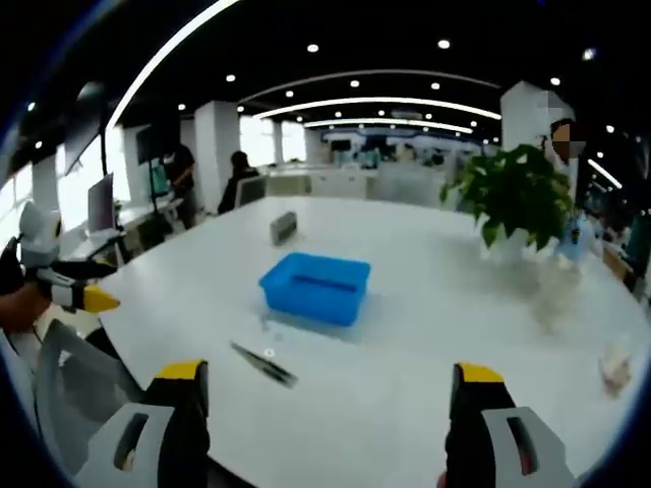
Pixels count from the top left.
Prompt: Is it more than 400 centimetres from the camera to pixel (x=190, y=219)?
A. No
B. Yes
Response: A. No

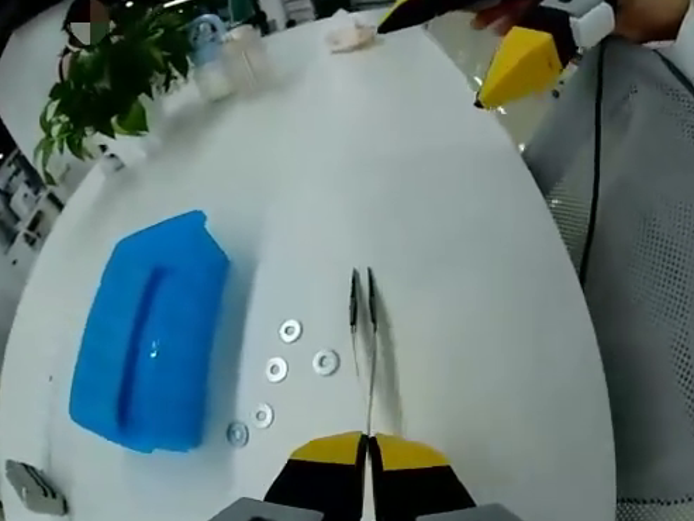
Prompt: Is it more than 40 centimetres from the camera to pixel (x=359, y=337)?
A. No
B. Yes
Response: A. No

